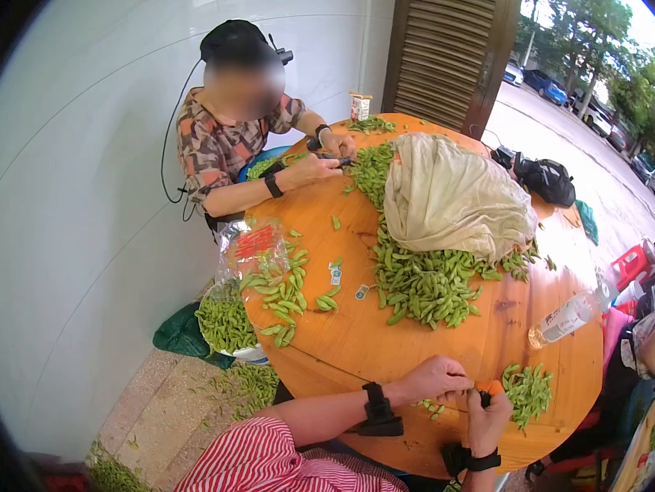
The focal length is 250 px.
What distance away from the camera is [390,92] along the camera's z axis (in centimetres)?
190.2

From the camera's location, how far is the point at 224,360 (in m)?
0.980

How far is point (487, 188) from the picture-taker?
451 mm

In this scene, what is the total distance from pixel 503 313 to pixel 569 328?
0.555 feet

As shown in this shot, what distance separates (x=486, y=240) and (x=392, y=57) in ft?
6.555

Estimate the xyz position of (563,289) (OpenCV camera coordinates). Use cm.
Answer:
(64.9, 12.2, 45.7)

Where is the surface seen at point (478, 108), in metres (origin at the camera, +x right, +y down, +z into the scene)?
(1.127, -1.048, 1.442)

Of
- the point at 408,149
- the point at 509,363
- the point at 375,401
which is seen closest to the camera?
the point at 375,401

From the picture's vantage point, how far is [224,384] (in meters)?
0.959

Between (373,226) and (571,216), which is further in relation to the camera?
(571,216)

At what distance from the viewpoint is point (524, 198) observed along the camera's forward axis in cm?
49.6

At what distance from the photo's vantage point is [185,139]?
568 mm

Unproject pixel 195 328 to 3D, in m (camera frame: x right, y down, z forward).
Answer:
(-0.583, 0.361, 0.957)

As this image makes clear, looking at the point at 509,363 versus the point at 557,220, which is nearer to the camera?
the point at 509,363

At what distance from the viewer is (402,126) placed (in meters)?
0.870

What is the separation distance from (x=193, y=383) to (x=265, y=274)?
89.5cm

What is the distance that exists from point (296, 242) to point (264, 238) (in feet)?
0.243

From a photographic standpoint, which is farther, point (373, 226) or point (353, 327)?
point (373, 226)

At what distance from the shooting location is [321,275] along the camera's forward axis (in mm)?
495

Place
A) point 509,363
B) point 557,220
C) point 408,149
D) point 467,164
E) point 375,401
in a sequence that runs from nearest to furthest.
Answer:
point 375,401 < point 509,363 < point 467,164 < point 408,149 < point 557,220

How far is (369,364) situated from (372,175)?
0.459 meters

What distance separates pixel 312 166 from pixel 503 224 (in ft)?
1.513

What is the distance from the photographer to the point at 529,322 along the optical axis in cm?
41.8
